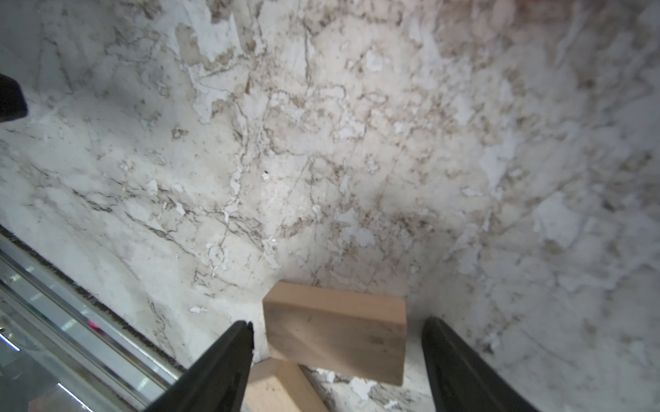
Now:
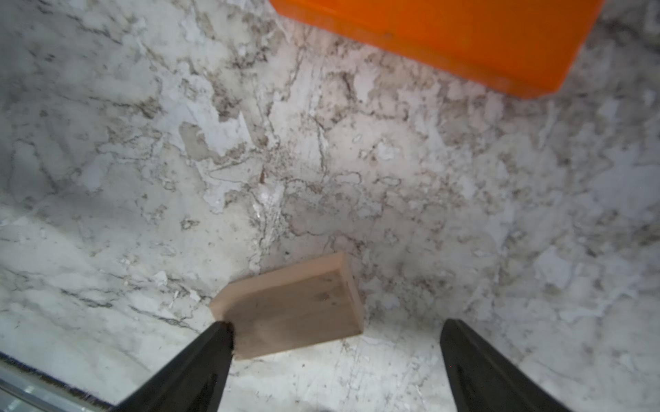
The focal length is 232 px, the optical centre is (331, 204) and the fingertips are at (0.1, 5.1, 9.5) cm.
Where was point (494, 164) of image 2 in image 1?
[497, 83]
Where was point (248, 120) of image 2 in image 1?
[238, 22]
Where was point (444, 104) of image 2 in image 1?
[444, 5]
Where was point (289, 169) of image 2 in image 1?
[274, 79]
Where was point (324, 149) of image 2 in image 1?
[310, 57]
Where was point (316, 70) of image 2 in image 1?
out of view
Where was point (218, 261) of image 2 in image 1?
[202, 175]
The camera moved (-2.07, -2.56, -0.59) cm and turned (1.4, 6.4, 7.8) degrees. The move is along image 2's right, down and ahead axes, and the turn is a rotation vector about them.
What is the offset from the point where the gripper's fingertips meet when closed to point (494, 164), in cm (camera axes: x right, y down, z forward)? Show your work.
Same point in image 1: (497, 83)
Lens distortion: small
With the camera's turn undone = (497, 83) rotated by (-1.4, -6.4, -7.8) degrees = (443, 80)
Parallax in y = 80 - 164 = -84 px
Pixels from centre = 80 - 204 = -124 px
Depth = (focal length × move down - pixels from centre × move ahead) / parallax = (232 × (-2.56) - (-124) × (-0.59)) / (-84) = (-593.92 - 73.16) / (-84) = -667.08 / (-84) = 7.9 cm
Right of the camera = (x - centre x) × depth / focal length = (494 - 331) × 7.9 / 232 = 5.6 cm
Down from the camera = (y - centre y) × depth / focal length = (164 - 204) × 7.9 / 232 = -1.4 cm
From the fingertips = (right, down, depth) - fingertips = (5.6, -1.4, 7.9) - (0.1, 5.1, 9.5) = (5.5, -6.5, -1.6) cm
Between the fingers? no
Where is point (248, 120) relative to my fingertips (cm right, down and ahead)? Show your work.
Same point in image 1: (238, 22)
Lens distortion: small
With the camera's turn undone = (238, 22) rotated by (-1.4, -6.4, -7.8) degrees = (183, 37)
Parallax in y = 37 - 120 = -83 px
Pixels from centre = 37 - 204 = -167 px
Depth = (focal length × move down - pixels from centre × move ahead) / parallax = (232 × (-2.56) - (-167) × (-0.59)) / (-83) = (-593.92 - 98.53) / (-83) = -692.45 / (-83) = 8.3 cm
Right of the camera ≈ -3.0 cm
Down from the camera ≈ -2.8 cm
From the fingertips = (right, down, depth) - fingertips = (-3.0, -2.8, 8.3) - (0.1, 5.1, 9.5) = (-3.1, -7.9, -1.2) cm
Between the fingers? no
